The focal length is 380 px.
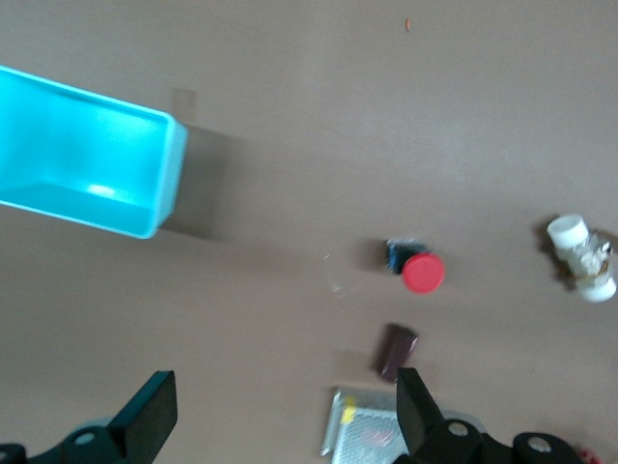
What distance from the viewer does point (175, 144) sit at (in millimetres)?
337

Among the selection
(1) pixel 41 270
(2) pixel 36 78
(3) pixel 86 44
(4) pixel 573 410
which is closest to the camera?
(2) pixel 36 78

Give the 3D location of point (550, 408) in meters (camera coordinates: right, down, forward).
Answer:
(0.312, 0.225, 0.484)

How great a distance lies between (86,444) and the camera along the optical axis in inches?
3.92

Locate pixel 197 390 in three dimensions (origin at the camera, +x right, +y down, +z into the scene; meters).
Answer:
(-0.138, 0.186, 0.450)

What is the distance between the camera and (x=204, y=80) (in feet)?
1.197

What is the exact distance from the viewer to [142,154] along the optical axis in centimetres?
38.1

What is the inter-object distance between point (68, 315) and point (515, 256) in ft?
1.683

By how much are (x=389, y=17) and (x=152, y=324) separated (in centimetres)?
41.0

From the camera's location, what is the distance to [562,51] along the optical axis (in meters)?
0.375

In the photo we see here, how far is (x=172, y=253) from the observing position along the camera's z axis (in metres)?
0.407

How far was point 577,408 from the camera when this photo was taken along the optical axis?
0.487 meters

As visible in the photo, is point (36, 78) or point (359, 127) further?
point (359, 127)

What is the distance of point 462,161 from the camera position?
0.397 metres

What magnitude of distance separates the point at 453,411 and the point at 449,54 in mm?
421

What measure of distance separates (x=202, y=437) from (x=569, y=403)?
47.5cm
